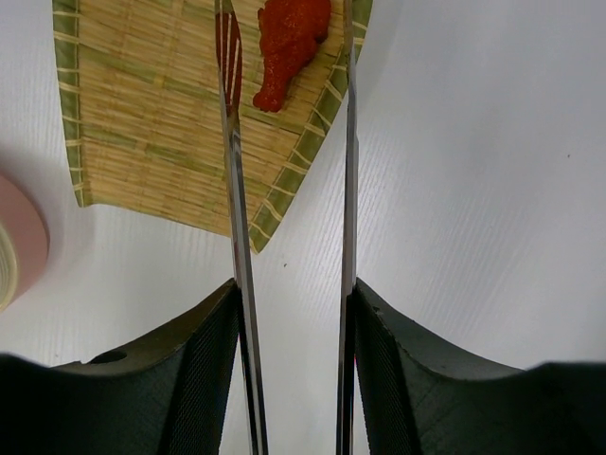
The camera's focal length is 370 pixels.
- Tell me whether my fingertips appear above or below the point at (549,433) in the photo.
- Above.
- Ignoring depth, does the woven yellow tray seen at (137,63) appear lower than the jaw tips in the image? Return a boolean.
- False.
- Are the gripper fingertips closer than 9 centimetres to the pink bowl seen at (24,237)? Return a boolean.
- False
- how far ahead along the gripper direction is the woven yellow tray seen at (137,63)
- 14.5 centimetres.
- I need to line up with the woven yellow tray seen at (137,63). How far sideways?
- 9.8 centimetres to the left.
